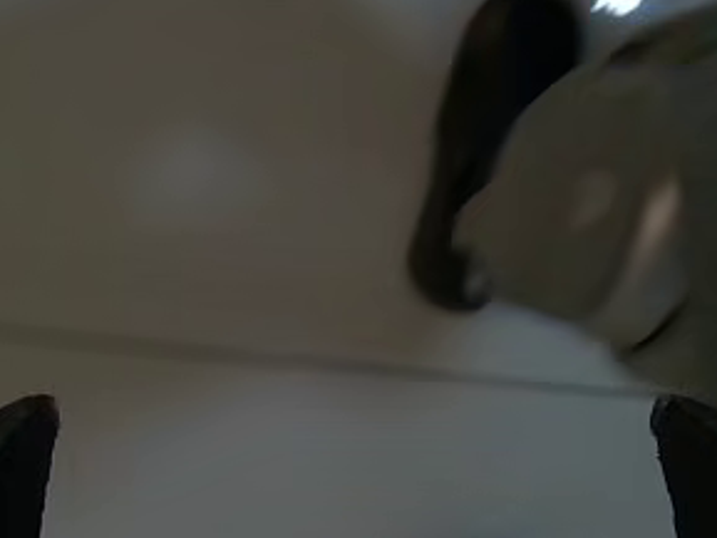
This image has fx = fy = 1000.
Work out how far the surface at (395, 378) is from the camera's viewpoint. Report lengths in metres.
=> ~0.640 metres
Camera distance of the surface at (509, 70), in metres?
=> ~0.569 metres
How far from the camera would you say the surface at (8, 516) is, in metres?
=> ~0.091 metres
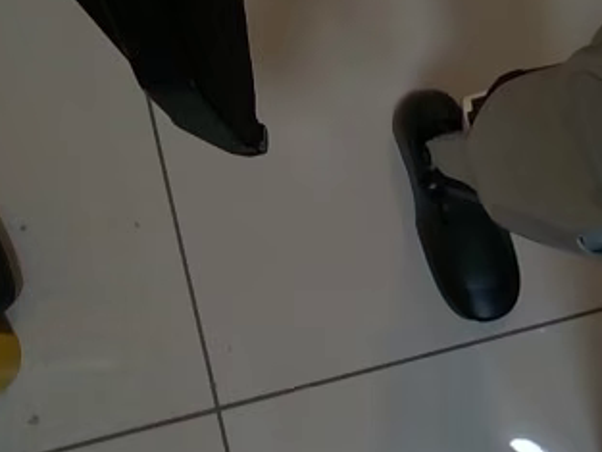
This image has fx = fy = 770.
Work out how far the surface at (456, 370) is from the camera's viewpoint. Report lengths in metres.
=> ~0.587 metres
Camera distance of the surface at (225, 177), in metres?
=> ~0.616 metres
How far from the camera would you say the surface at (154, 54) is, in metres?
=> ~0.084 metres
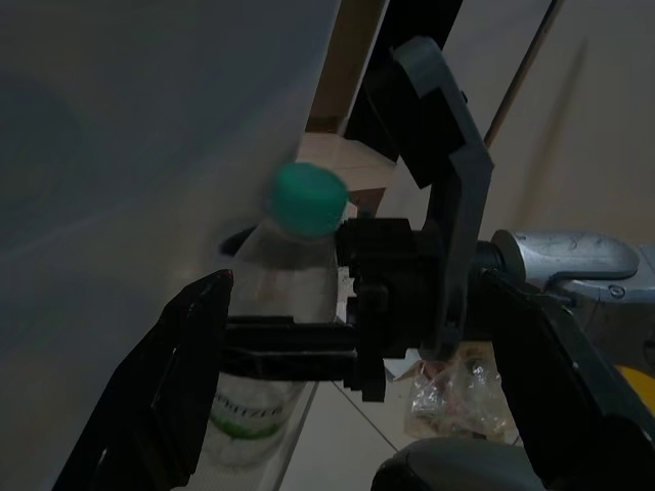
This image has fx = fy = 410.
Work out how far the surface at (484, 386) is from the camera's viewpoint. Report lengths in metres.
=> ~0.807 metres
Camera distance of the surface at (574, 84), in metres?
=> ~0.742 metres
How far from the camera would you say the surface at (413, 307) is, in metres?
=> ~0.151 metres
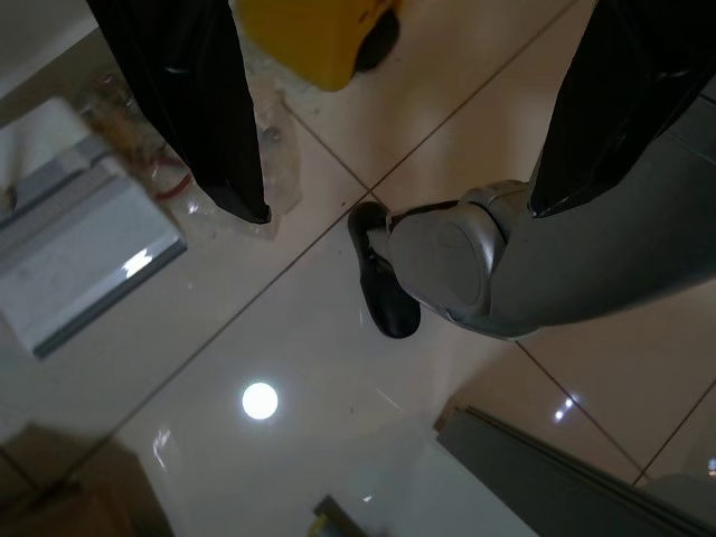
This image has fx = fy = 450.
Work out how far the white box at (78, 247) is from the camera's viewpoint. Report lengths in metres.
=> ~0.510 metres
Camera distance of the surface at (657, 248), in metres?
=> ~0.171 metres
How far from the camera would you say the surface at (379, 256) is, in metres?
=> ~0.587 metres
